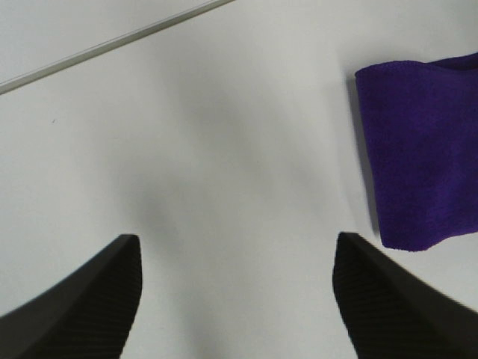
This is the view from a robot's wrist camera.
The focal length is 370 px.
Q: How far does the arm still need to advance before the fingertips are even with the towel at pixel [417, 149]? Measure in cm. Use a full sentence.
A: In the gripper's forward direction, the gap from the tips to the towel measures 14.9 cm.
Q: Find the left/right offset of the towel relative to the tips of the gripper. Measure in cm. Use a full sentence.
A: Centering the tool tip on the towel calls for a sideways translation of 13.1 cm right.
